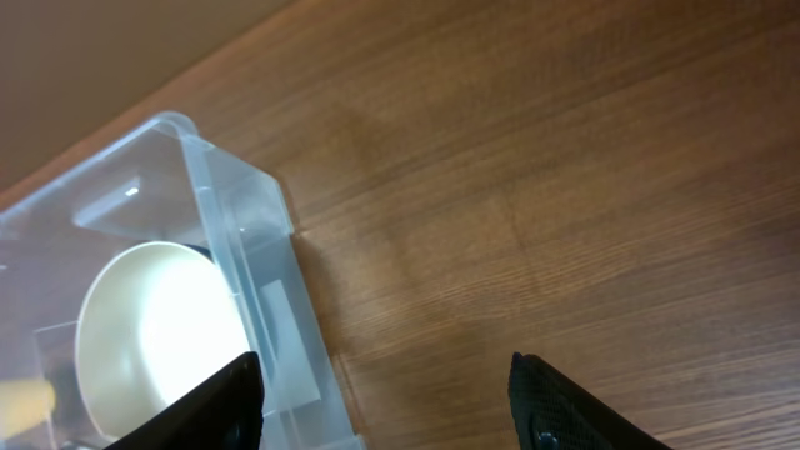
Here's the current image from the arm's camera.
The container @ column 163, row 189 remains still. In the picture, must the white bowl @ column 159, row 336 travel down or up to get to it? up
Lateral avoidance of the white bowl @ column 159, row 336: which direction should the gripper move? right
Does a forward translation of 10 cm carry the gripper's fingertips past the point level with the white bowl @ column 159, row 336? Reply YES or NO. NO
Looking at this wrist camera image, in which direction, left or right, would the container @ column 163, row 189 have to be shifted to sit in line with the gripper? right
